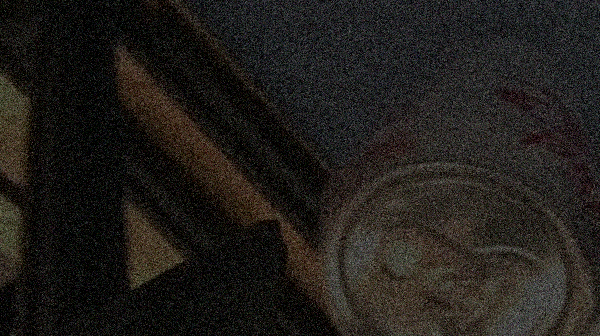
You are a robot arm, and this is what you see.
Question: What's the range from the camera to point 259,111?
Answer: 23.3 centimetres

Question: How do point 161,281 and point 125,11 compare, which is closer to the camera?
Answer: point 161,281

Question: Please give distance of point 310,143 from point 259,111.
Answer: 2.4 centimetres

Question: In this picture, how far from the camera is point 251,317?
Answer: 9.3 centimetres

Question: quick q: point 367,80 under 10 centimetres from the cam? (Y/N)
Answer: N

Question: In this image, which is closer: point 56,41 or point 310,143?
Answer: point 56,41

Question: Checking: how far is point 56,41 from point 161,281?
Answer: 14.6 centimetres

